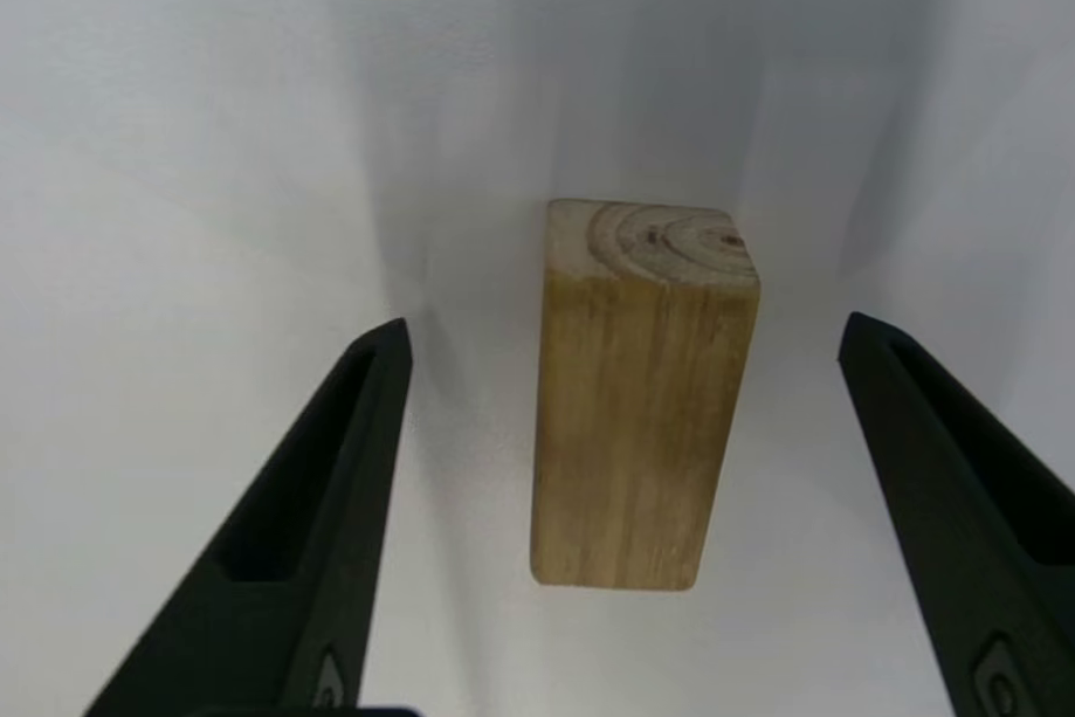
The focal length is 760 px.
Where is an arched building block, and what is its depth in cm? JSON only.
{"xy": [640, 401], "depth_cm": 10.4}
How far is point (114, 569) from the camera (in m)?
0.171
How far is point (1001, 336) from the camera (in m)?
0.140
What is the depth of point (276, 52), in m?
0.110
